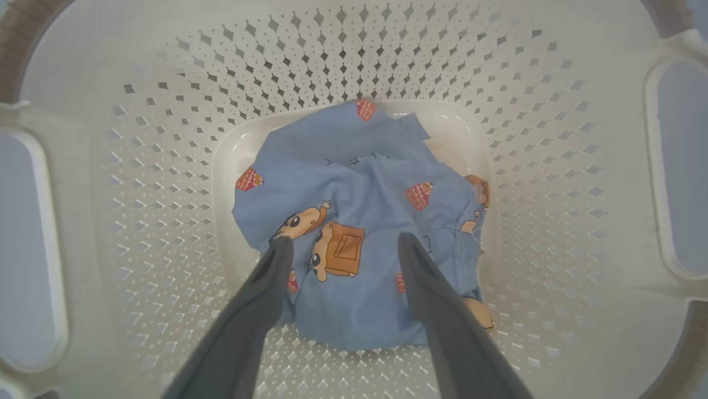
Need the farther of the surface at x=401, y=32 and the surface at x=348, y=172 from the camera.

surface at x=348, y=172

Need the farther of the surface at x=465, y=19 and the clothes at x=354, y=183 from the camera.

clothes at x=354, y=183

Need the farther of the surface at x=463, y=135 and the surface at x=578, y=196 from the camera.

surface at x=463, y=135

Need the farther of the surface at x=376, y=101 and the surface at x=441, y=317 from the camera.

surface at x=376, y=101

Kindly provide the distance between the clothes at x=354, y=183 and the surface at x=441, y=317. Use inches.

5.0

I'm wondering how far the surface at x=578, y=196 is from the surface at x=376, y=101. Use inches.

6.1

